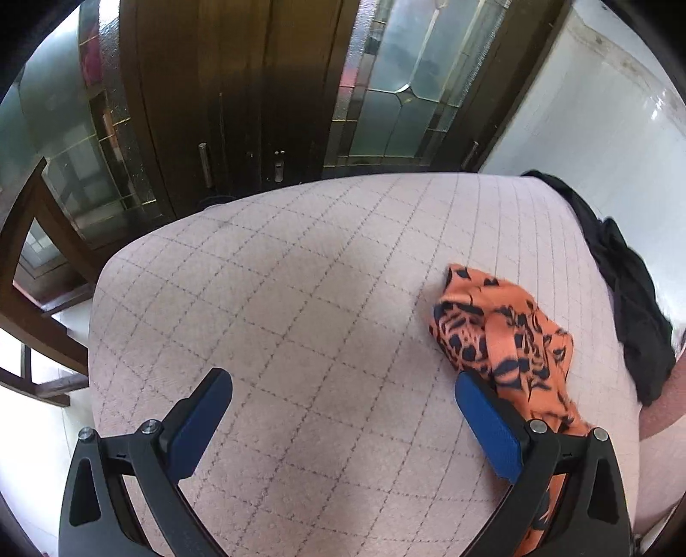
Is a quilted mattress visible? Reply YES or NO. YES
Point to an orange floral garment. (506, 339)
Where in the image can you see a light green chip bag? The camera can't see the light green chip bag from here.
